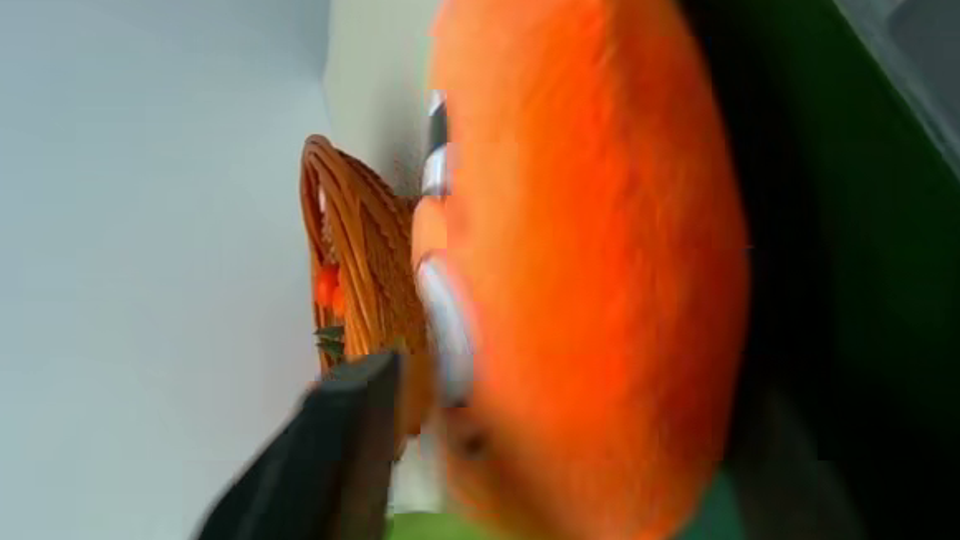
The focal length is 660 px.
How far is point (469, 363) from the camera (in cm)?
9.1
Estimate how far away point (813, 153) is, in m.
0.085
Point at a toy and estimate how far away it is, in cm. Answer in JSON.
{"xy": [593, 260], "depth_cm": 7.4}
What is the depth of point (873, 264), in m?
0.080
